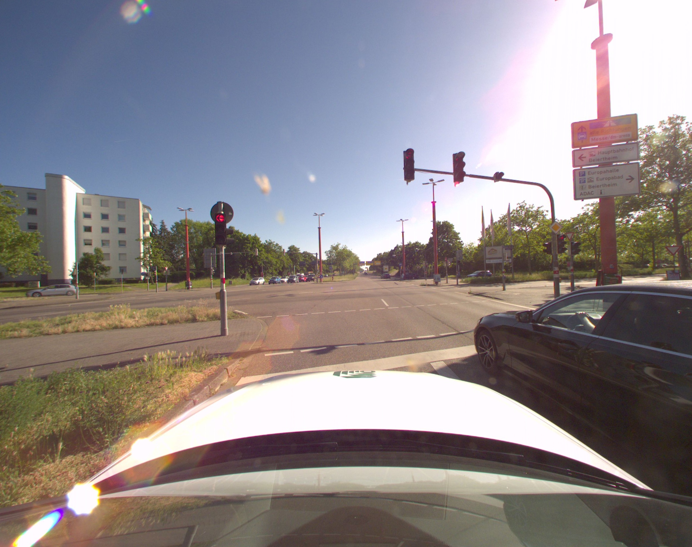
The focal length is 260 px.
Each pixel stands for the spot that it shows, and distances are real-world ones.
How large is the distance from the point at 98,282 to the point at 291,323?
67.4m

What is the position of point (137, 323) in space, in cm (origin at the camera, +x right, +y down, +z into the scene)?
(-719, 172, 871)

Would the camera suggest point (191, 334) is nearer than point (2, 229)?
Yes

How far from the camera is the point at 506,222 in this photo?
37.7 m

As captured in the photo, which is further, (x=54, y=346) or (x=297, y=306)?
(x=297, y=306)

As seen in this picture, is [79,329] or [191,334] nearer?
[191,334]

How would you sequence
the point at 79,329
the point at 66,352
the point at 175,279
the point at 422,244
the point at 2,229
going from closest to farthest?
the point at 66,352 < the point at 79,329 < the point at 2,229 < the point at 175,279 < the point at 422,244

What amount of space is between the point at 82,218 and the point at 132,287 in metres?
20.6

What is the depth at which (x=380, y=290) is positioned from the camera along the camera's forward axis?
2247 centimetres

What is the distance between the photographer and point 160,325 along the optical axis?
28.7 feet

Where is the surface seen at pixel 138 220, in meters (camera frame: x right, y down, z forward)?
(-46.78, -11.15, 57.11)

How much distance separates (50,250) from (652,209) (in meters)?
87.7

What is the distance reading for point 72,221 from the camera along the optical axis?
50.1 metres

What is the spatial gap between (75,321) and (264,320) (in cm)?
623

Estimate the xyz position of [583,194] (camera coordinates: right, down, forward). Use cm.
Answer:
(867, -286, 964)

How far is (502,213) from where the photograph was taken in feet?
126

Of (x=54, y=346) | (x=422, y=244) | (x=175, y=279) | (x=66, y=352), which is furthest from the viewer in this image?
(x=422, y=244)

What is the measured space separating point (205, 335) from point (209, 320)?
109 inches

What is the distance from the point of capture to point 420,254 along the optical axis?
239ft

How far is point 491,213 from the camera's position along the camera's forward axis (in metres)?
36.7

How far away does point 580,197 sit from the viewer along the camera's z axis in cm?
970

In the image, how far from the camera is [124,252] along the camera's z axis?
5564 cm

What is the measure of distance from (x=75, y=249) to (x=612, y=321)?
7489 cm
